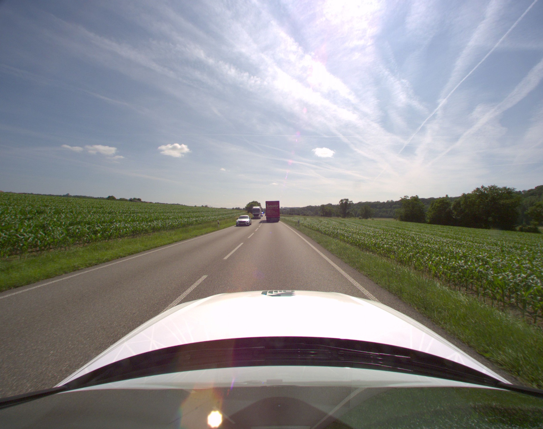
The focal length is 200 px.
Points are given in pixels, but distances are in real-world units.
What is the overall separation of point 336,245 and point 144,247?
8797 millimetres

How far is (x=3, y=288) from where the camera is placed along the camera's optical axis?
170 inches

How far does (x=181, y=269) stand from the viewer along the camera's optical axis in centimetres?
587

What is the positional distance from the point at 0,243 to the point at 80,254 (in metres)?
2.48

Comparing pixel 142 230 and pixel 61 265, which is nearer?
pixel 61 265

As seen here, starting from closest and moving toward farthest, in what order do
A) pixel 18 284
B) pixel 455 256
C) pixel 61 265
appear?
pixel 18 284 → pixel 61 265 → pixel 455 256

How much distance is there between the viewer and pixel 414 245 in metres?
12.9

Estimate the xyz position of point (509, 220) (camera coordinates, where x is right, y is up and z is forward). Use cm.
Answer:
(7787, -249, 6763)

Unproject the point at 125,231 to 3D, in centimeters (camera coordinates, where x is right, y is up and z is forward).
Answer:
(-928, -112, 1259)

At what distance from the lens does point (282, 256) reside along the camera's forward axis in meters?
7.25

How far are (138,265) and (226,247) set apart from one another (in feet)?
12.0

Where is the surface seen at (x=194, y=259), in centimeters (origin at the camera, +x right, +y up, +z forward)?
(-281, -159, 703)

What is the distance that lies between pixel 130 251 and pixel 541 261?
18341 mm

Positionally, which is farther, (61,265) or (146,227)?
(146,227)

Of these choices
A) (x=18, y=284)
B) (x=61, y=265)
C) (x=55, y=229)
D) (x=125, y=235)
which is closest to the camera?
(x=18, y=284)

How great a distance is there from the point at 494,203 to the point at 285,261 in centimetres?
10083

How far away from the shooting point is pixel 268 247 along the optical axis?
9.31 m

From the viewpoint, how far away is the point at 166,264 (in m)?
6.47

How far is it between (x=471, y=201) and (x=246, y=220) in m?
90.2

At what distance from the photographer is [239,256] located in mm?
7446

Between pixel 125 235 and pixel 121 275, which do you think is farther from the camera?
pixel 125 235

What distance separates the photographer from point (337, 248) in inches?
317

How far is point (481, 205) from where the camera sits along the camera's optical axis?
74.1m
